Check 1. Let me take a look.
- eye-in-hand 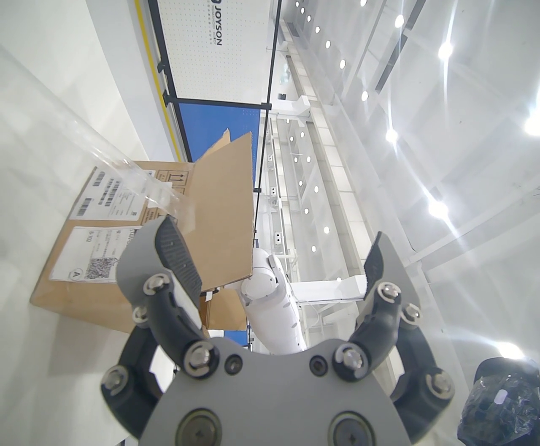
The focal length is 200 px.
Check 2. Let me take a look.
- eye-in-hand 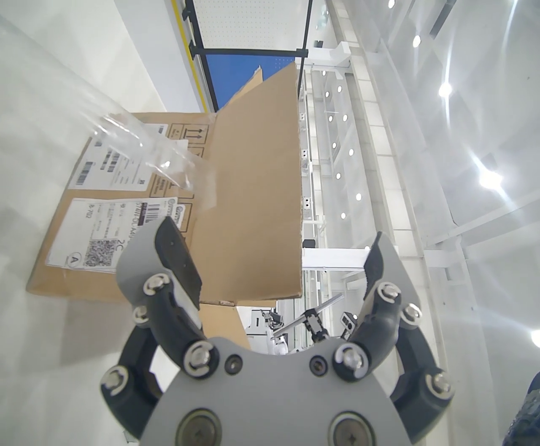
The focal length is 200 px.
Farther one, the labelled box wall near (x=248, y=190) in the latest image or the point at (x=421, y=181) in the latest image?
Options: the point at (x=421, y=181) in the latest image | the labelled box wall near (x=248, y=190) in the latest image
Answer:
the point at (x=421, y=181) in the latest image
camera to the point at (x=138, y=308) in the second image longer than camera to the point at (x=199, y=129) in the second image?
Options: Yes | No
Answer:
No
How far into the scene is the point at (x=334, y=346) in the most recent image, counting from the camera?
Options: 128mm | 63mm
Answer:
63mm
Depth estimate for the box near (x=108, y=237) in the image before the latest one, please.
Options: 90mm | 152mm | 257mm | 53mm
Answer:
257mm
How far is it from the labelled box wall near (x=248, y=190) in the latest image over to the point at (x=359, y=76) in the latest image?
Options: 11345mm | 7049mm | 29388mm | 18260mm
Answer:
7049mm
